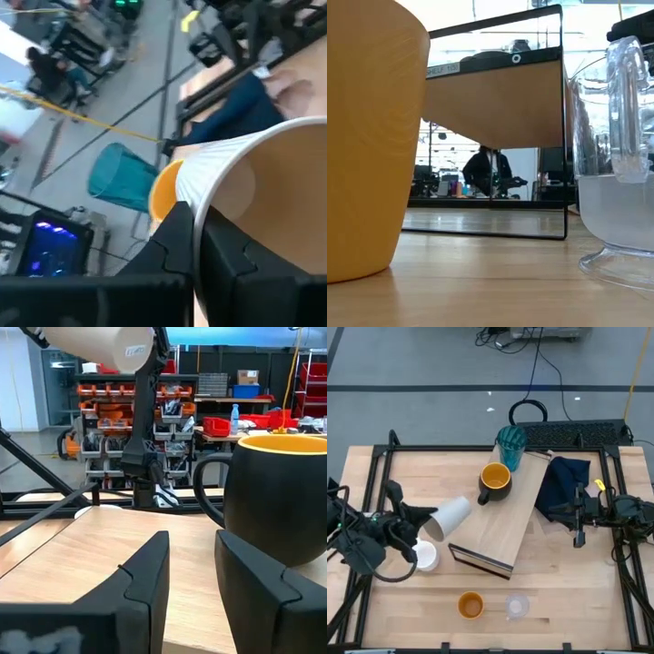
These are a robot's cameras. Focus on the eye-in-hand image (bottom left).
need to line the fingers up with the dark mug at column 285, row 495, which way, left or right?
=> Right.
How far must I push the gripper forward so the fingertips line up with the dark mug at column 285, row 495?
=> 11.2 centimeters.
